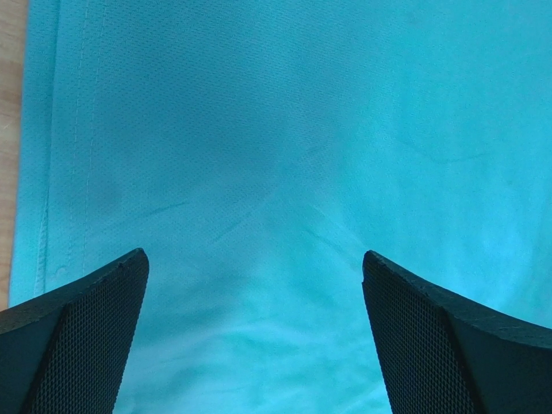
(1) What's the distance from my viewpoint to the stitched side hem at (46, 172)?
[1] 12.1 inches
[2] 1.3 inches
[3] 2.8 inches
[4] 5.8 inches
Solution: [4] 5.8 inches
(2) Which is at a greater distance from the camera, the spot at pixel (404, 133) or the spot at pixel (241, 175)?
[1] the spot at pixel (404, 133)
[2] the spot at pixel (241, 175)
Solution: [1] the spot at pixel (404, 133)
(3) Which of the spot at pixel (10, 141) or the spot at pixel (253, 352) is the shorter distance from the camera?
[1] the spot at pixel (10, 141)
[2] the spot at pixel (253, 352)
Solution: [1] the spot at pixel (10, 141)
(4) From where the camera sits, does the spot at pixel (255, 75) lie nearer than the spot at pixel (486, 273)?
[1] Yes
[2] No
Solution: [1] Yes
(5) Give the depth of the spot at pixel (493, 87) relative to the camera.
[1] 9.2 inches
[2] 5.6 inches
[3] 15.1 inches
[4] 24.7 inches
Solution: [1] 9.2 inches
